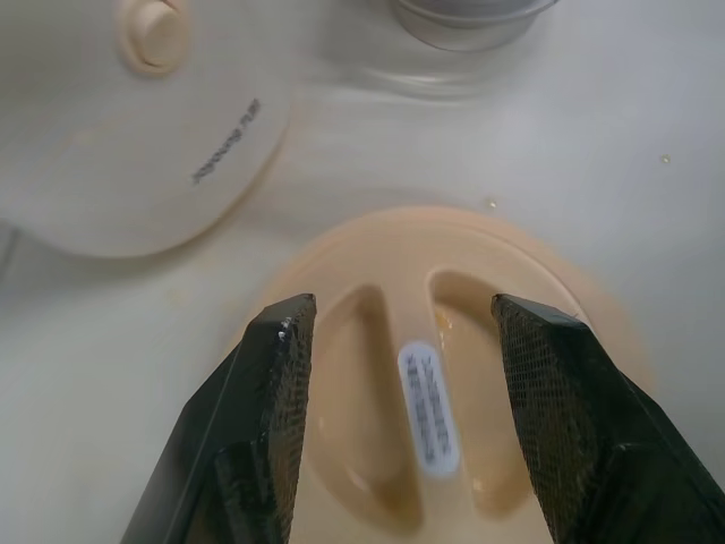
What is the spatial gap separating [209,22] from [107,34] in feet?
0.11

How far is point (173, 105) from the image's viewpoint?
134mm

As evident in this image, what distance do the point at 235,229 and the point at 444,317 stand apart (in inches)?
3.70

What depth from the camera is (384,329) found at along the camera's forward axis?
0.14m

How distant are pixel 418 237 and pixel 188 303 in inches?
3.72

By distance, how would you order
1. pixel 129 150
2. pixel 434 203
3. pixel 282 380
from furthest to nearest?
pixel 434 203 > pixel 129 150 > pixel 282 380

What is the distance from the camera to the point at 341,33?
0.683 feet

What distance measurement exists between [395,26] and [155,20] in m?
0.13

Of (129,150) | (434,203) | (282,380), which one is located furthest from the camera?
(434,203)

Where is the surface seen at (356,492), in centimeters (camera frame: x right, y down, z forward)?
(-0.1, 6.4, 12.9)

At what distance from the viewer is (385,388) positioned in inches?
5.41

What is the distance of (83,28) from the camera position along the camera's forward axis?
103mm

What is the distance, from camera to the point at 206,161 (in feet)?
0.52

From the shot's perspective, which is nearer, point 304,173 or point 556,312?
point 556,312

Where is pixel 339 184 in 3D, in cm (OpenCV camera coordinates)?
(-0.8, -3.7, 18.6)

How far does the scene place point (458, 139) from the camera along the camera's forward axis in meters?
0.19

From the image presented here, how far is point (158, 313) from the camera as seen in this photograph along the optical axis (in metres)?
0.18

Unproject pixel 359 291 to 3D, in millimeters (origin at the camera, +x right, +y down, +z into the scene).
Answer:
(0, 6, 147)

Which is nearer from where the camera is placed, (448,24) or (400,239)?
(400,239)

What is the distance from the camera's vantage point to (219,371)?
0.07 meters

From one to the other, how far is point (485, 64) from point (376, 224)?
0.10 metres

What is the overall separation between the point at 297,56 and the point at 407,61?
0.167 feet

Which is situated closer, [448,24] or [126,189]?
[126,189]
